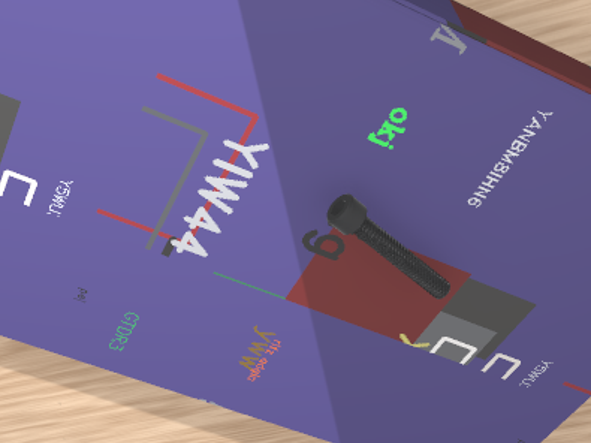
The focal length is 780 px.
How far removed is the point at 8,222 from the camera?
0.209 metres

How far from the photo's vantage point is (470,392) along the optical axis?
0.833ft

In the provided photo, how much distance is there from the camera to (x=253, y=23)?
176 mm

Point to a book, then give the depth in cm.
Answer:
(226, 144), 19.6 cm

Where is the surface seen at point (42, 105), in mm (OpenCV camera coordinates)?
(-62, -29, 187)

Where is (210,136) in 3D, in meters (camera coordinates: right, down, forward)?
(-0.022, -0.021, 0.194)

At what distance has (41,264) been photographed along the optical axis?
218 millimetres

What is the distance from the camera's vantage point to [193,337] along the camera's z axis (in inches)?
9.32

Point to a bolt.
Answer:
(385,244)

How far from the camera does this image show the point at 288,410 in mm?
258

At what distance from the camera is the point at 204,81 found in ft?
0.606

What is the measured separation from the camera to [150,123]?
191 mm
